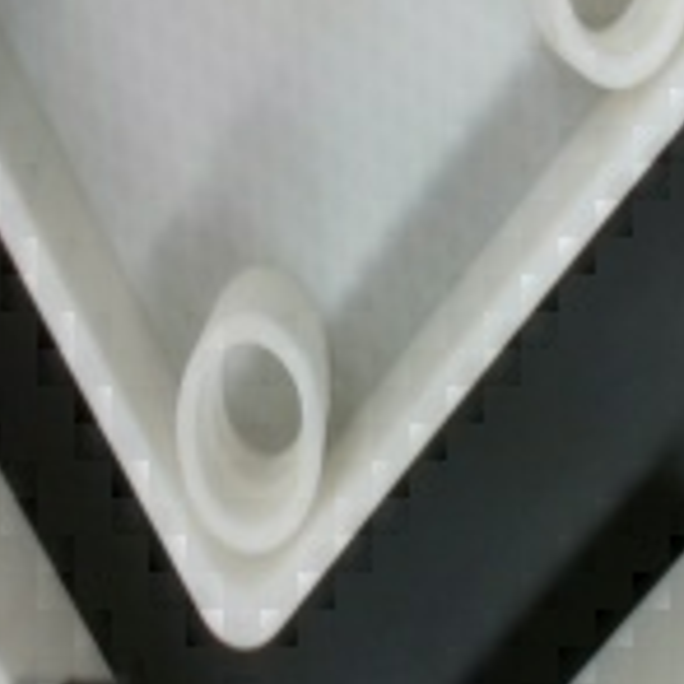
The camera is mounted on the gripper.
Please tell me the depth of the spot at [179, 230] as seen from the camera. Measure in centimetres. Approx. 19.2cm.
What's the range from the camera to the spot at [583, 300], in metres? Approx. 0.192m.
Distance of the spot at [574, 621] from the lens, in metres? Approx. 0.207m.
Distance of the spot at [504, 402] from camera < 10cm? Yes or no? No.
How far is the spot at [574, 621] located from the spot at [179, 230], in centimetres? Approx. 12.5cm.
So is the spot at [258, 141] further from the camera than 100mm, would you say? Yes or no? Yes.
